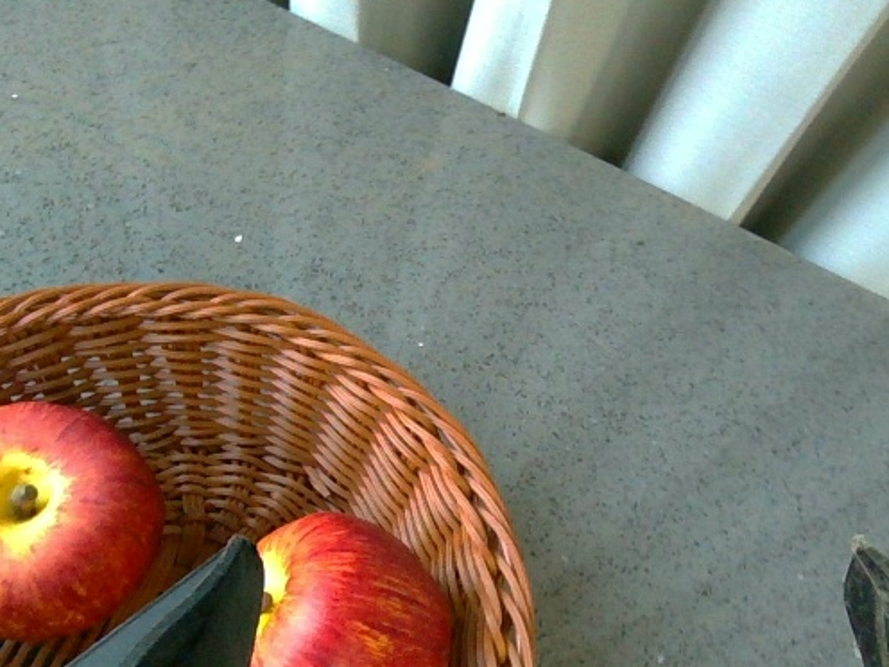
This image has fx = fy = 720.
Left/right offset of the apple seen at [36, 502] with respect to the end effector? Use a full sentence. Measured left/right from the fingertips, the apple seen at [36, 502] sits 13.4 centimeters to the left.
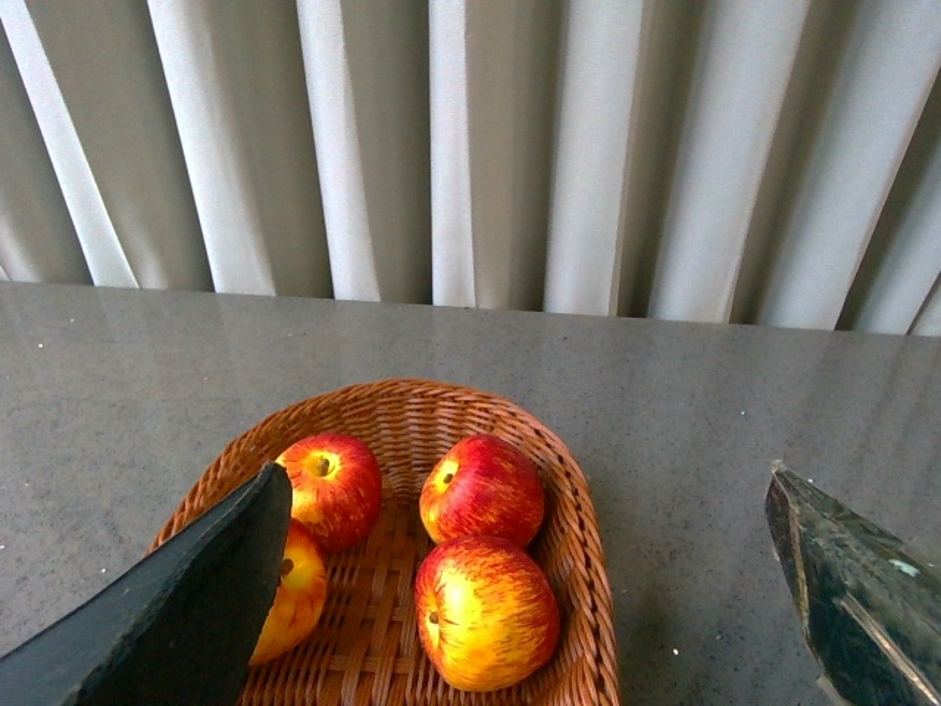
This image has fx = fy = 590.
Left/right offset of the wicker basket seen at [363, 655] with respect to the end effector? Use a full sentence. Measured left/right from the fingertips, the wicker basket seen at [363, 655] sits 6.5 centimeters to the left.
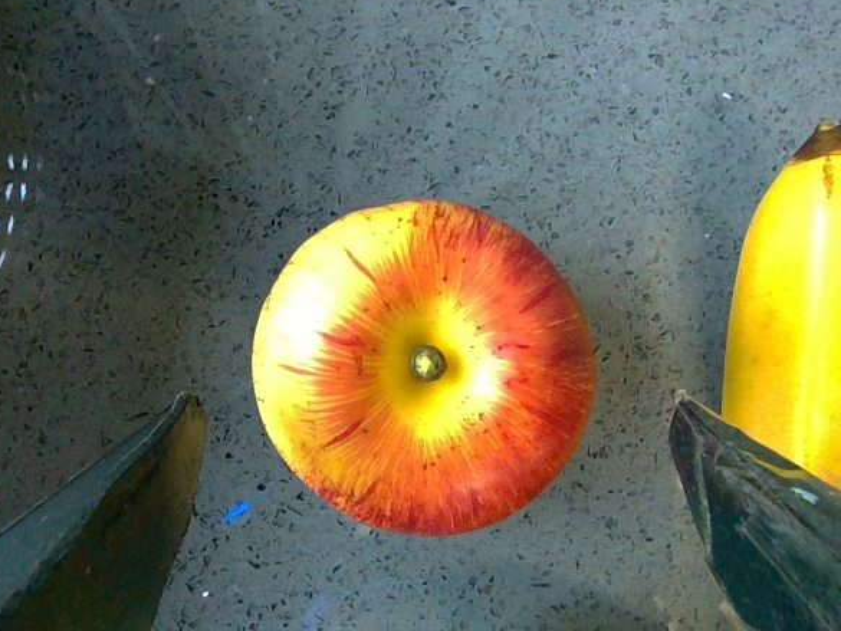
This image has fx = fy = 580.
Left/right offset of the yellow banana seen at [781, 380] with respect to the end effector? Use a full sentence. Measured left/right from the fingertips, the yellow banana seen at [781, 380] sits 9.8 centimeters to the right.
